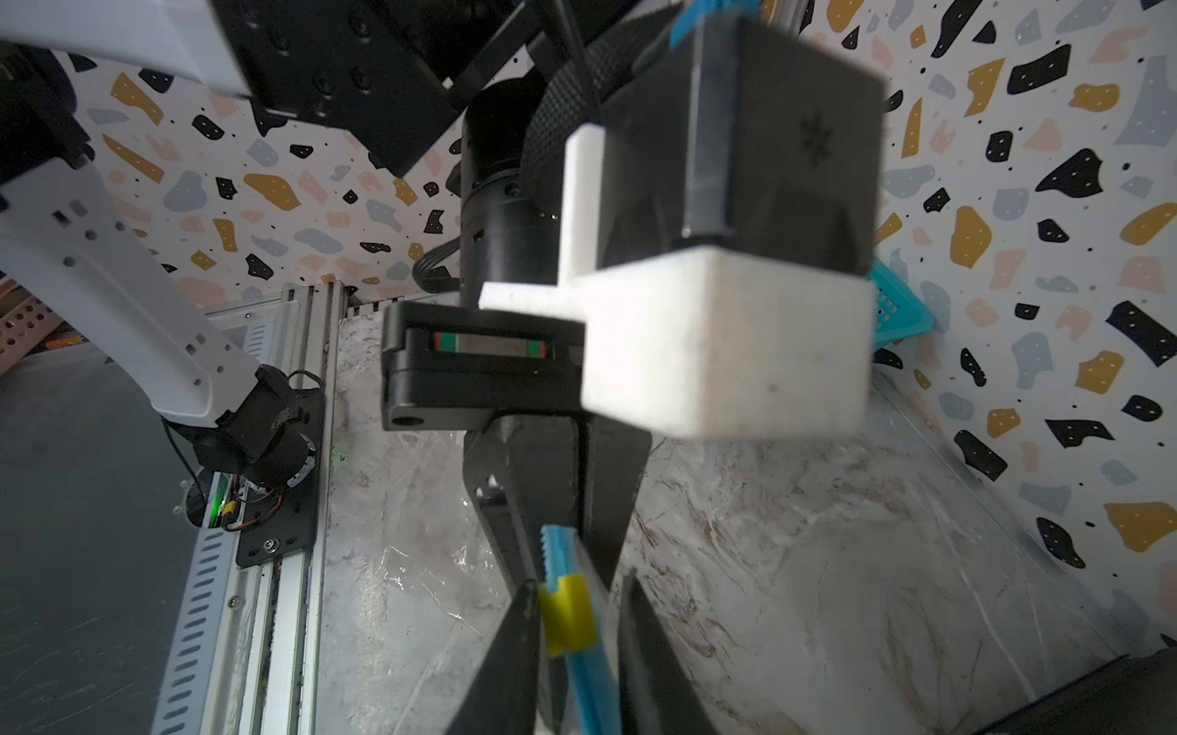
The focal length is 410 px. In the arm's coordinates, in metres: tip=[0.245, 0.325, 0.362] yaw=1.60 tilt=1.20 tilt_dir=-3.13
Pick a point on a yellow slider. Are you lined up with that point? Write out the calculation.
Yellow slider: at (567, 613)
Where the gripper would land if it went straight down: (570, 717)
Offset right in the image ≈ -0.003 m
Offset up in the image ≈ -0.004 m
Image right, in the arm's axes = (cos(yaw), sin(yaw)) = (cos(1.60), sin(1.60)) = (-0.029, 1.000)
Image up, in the arm's axes = (-sin(yaw), cos(yaw)) = (-1.000, -0.029)
Move = offset right × image right + offset up × image up = -0.003 × (-0.029, 1.000) + (-0.004) × (-1.000, -0.029) = (0.004, -0.003) m
New position = tip + move = (0.245, 0.325) + (0.004, -0.003) = (0.249, 0.322) m
Length of the move = √(0.004² + (-0.003)²) = 0.005 m
Lined up (within 0.02 m)? 0.005 < 0.02, so yes
